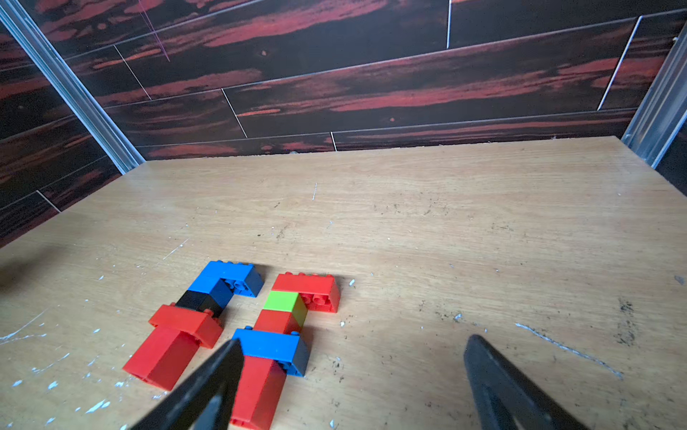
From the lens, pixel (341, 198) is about 39 cm away.
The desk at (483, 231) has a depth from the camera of 29 cm.
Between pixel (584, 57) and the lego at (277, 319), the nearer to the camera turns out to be the lego at (277, 319).
